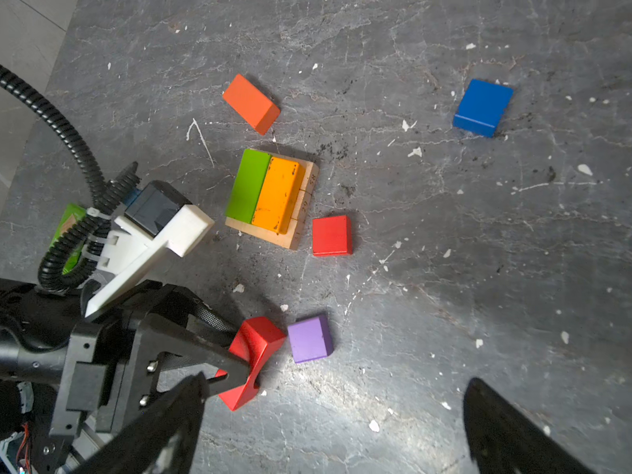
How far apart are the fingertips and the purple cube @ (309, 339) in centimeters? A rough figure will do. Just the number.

12

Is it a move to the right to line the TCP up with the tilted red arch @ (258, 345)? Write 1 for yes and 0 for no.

0

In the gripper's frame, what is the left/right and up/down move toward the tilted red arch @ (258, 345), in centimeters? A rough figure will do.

6 to the left, then 8 down

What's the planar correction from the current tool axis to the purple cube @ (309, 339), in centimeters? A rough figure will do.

2 to the left, then 8 down

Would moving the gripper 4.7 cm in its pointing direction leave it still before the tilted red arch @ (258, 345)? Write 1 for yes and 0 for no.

1

